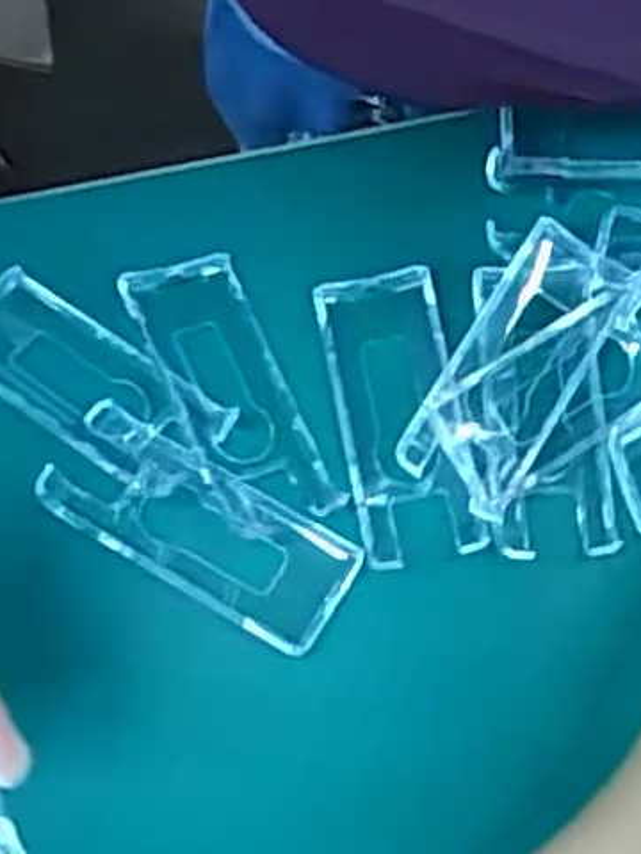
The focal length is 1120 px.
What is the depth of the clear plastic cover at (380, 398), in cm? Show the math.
Edge pixels: (345, 279), (403, 566)
True size ≈ 10.6 cm
Apparent size = √((403 − 345)² + (566 − 279)²) = 293 px
Distance from the camera = focal length × true size ÷ apparent size = 1120 × 10.6 ÷ 293 = 40.5 cm
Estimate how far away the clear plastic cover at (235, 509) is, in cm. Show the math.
Edge pixels: (47, 463), (324, 629)
True size ≈ 11.3 cm
Apparent size = √((324 − 47)² + (629 − 463)²) = 323 px
Distance from the camera = focal length × true size ÷ apparent size = 1120 × 11.3 ÷ 323 = 39.2 cm
